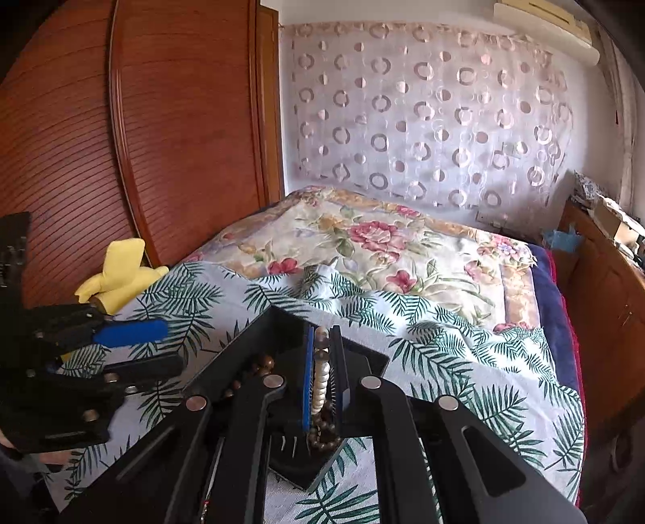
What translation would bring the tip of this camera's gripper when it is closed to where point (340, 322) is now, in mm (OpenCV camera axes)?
(22, 24, 165)

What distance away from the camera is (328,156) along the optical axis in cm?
196.2

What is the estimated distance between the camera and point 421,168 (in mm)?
1670

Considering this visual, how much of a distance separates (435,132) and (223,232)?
1.575m

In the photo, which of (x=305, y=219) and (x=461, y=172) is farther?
(x=461, y=172)

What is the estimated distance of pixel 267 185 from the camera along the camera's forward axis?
130.9 centimetres

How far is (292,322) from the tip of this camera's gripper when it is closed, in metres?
0.110

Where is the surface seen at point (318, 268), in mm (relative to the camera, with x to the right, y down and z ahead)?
(-9, -11, 725)

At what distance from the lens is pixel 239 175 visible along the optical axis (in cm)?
110.8

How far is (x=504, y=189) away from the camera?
140.8 cm

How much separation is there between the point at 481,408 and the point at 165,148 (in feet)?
3.538

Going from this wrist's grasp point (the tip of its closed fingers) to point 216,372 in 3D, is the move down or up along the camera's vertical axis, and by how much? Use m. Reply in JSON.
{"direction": "down", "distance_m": 0.053}

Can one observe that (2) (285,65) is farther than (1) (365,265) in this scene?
Yes

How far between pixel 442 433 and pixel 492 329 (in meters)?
0.729

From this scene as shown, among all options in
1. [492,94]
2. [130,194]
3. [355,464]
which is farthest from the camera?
[492,94]

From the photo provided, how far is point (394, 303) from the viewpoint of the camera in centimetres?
63.4

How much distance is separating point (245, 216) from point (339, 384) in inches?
49.70

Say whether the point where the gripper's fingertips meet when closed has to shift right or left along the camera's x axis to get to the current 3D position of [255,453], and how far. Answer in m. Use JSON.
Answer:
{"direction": "left", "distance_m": 0.018}

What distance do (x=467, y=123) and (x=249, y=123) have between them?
57.01 inches

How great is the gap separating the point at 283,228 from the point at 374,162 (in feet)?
3.959

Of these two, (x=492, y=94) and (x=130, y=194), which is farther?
(x=492, y=94)

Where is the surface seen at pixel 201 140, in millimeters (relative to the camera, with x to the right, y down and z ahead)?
(-494, -544, 832)

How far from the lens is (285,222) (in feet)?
3.474

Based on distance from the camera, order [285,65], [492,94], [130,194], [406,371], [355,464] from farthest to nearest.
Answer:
[285,65] > [492,94] > [130,194] > [406,371] > [355,464]

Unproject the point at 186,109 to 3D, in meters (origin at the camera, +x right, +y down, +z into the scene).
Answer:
(-0.522, -0.628, 0.703)

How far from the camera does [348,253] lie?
91.5cm

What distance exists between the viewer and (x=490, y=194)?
1488 millimetres
